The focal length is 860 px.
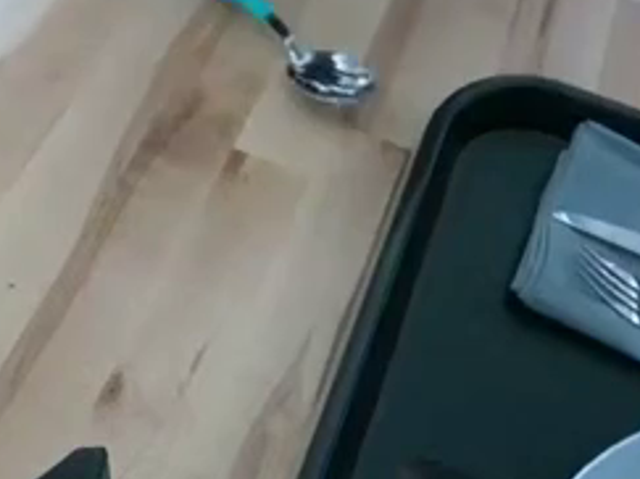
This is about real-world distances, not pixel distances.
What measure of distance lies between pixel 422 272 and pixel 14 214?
0.202m

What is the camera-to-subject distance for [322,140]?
0.477 meters

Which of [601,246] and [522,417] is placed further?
[601,246]

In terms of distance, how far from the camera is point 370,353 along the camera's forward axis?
38.7 cm

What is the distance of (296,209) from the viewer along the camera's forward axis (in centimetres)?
44.4

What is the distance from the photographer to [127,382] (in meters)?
0.363

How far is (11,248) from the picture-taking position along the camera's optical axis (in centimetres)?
38.9

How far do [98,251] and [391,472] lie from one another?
0.169 m

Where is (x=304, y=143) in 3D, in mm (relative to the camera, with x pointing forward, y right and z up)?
(472, -10, 51)

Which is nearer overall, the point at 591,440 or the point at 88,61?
the point at 591,440

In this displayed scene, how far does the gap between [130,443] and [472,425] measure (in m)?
0.154

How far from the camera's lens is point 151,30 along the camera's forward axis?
501 mm

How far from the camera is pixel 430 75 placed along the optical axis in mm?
529

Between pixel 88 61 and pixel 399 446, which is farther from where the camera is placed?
pixel 88 61

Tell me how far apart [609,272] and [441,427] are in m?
0.127

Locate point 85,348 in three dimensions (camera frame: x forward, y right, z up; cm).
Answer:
(36.7, -10.4, -4.8)

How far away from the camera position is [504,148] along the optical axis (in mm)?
503

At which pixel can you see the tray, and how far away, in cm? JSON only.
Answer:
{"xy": [383, 382], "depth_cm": 39.3}
